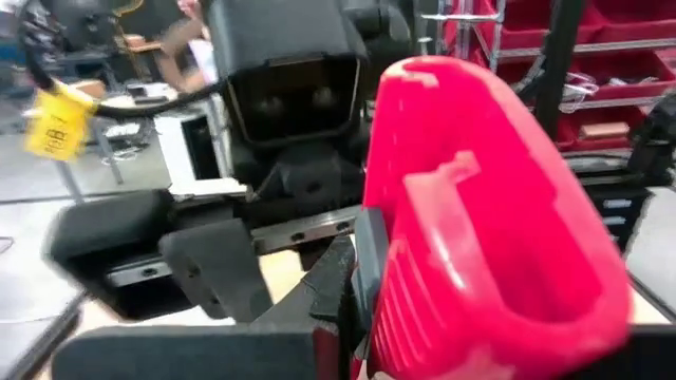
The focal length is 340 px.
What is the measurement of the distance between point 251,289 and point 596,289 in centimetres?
12.0

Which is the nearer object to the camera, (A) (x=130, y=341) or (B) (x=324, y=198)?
(A) (x=130, y=341)

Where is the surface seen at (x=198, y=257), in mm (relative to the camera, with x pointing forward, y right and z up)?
(130, -55, -24)

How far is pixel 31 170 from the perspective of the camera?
3039 millimetres

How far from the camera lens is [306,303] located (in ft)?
0.214

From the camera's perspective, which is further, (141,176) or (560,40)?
(141,176)

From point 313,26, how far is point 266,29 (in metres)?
0.017

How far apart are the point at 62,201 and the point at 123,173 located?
473 millimetres

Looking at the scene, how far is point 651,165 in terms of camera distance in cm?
65.6

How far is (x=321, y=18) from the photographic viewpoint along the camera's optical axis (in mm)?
121

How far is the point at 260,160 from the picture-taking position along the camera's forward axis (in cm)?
14.8

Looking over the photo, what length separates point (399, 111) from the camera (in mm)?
73

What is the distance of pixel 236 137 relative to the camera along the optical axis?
0.141 metres

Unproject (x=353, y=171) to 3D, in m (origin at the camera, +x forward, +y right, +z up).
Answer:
(0.155, 0.005, 0.010)

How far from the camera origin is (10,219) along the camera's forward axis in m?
2.385

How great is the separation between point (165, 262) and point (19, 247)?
2.751 m

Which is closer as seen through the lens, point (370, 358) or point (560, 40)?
point (370, 358)

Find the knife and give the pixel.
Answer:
(476,211)
